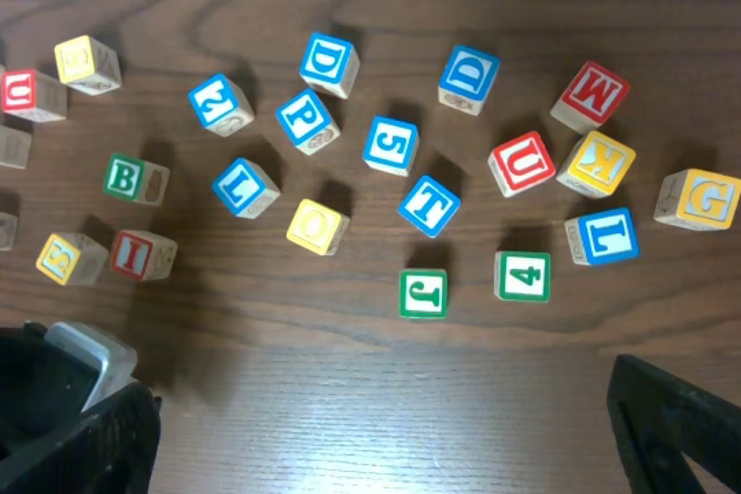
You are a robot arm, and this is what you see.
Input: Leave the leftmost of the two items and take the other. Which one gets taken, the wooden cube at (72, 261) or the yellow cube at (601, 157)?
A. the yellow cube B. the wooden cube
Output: A. the yellow cube
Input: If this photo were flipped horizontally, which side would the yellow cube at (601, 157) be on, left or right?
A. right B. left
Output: B. left
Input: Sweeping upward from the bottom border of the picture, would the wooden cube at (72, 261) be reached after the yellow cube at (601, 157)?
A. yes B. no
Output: B. no
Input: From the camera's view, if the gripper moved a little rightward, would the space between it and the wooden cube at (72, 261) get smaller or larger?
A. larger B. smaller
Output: A. larger
